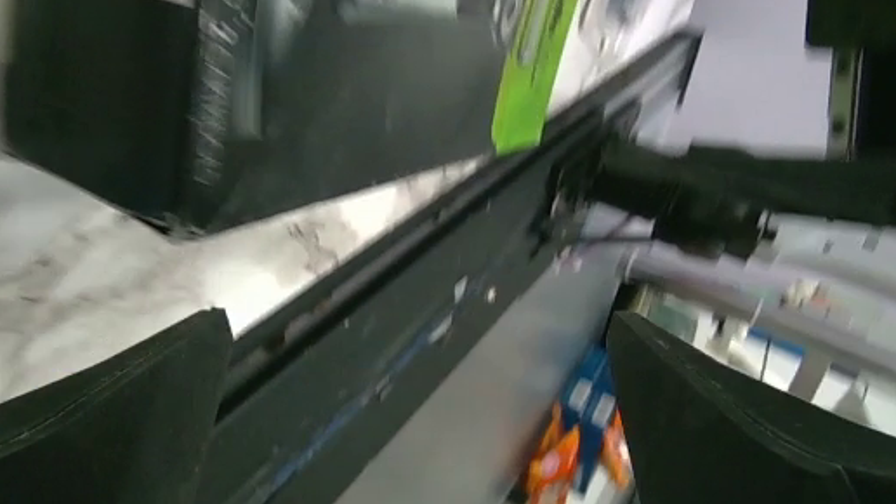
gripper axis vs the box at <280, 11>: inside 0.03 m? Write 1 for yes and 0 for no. 0
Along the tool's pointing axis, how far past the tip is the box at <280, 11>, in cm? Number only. 2.7
